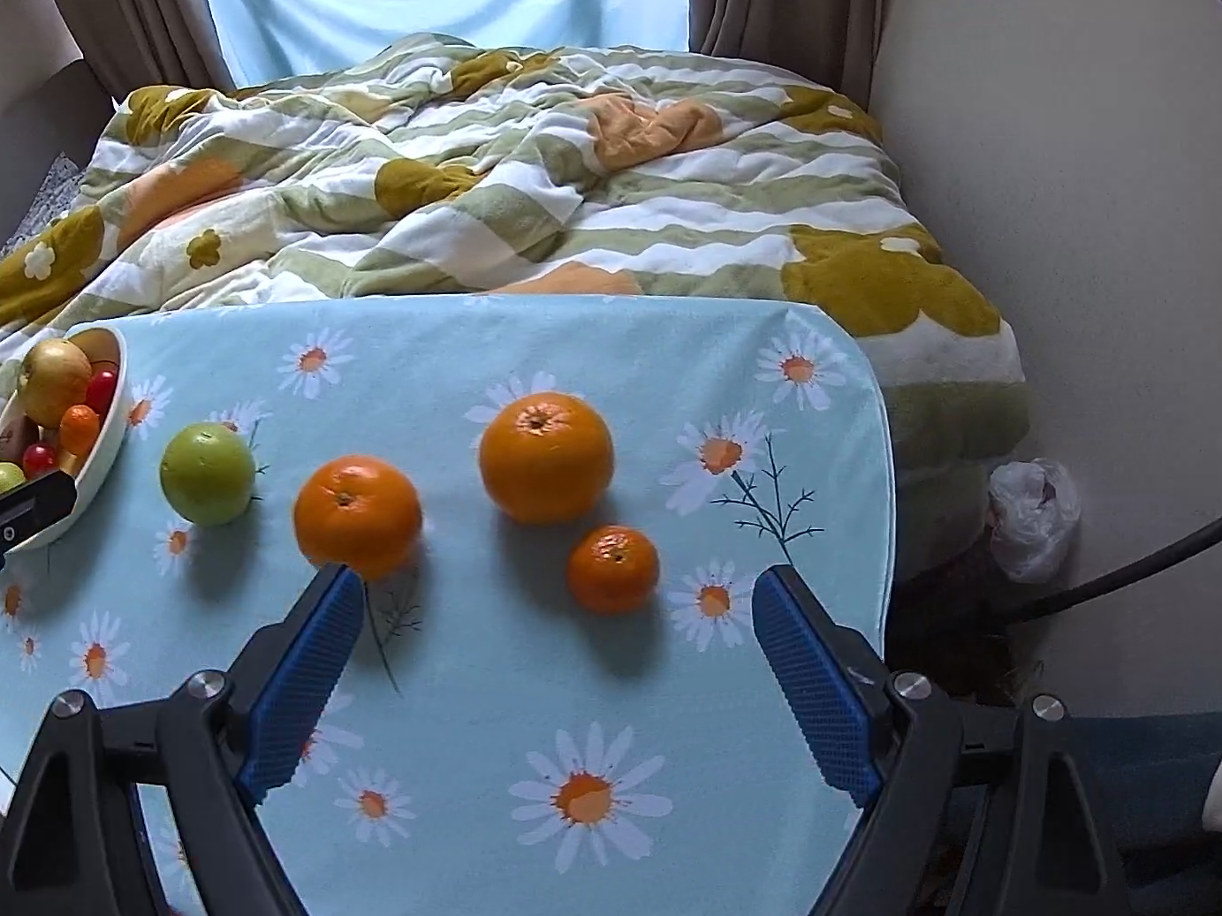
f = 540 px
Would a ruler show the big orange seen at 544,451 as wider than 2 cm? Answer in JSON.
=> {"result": true}
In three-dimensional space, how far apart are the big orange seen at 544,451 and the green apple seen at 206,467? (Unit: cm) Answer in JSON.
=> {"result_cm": 16.9}
